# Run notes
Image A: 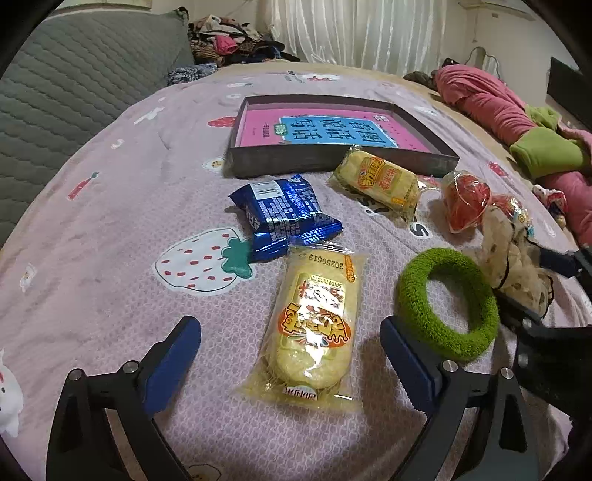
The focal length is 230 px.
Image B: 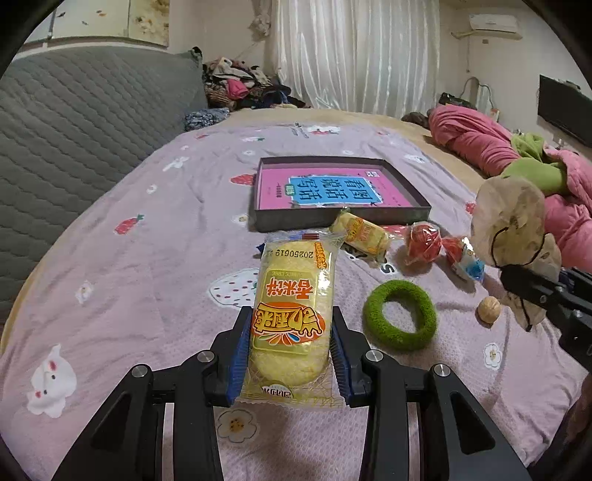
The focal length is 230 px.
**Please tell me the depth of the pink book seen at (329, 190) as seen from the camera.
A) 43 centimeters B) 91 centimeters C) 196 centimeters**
A

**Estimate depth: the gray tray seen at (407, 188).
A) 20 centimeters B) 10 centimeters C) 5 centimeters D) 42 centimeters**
D

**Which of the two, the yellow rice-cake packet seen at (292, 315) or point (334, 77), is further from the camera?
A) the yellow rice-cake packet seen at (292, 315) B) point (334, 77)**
B

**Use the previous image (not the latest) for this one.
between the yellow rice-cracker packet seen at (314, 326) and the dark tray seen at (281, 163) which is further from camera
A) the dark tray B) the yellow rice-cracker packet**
A

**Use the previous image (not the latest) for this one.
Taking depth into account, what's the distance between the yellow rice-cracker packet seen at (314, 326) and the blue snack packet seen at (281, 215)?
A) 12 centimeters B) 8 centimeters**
B

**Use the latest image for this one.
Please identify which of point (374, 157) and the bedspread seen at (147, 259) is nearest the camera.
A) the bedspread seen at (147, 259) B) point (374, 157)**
A

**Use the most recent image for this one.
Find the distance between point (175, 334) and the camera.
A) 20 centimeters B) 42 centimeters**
A

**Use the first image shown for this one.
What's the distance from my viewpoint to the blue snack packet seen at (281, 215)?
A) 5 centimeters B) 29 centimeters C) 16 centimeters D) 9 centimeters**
C

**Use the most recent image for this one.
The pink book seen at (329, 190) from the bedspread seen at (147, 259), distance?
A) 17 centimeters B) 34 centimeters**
B

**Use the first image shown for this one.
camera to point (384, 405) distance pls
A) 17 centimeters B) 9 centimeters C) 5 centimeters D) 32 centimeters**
B

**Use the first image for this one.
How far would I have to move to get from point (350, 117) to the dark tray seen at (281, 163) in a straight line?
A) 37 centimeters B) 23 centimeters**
B

